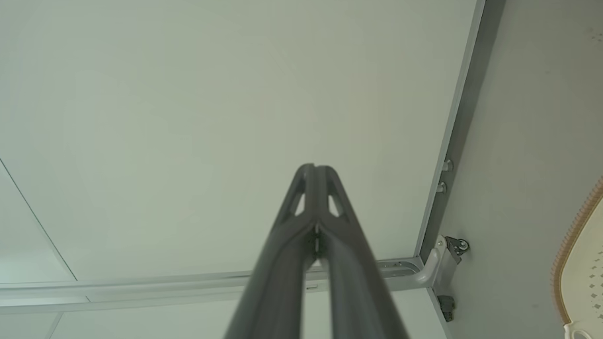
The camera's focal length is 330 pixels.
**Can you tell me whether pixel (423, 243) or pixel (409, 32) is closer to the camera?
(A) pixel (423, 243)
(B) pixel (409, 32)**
(B) pixel (409, 32)

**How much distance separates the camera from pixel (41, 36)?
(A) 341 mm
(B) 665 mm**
(B) 665 mm

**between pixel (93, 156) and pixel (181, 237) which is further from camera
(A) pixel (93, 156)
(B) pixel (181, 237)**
(B) pixel (181, 237)

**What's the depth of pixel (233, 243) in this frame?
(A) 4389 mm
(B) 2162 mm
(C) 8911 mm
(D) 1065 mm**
(D) 1065 mm

